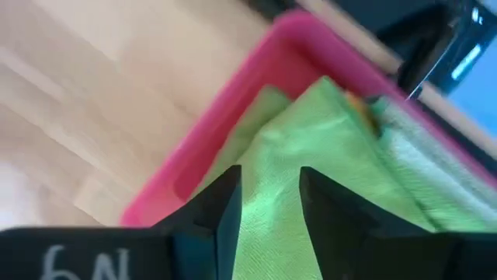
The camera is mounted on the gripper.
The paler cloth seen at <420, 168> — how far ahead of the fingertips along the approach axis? 3.5cm from the fingertips.
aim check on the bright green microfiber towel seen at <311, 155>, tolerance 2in yes
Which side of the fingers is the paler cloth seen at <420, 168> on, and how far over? From here, 9.0cm right.
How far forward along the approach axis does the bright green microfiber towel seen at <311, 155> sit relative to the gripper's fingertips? 5.2cm ahead.
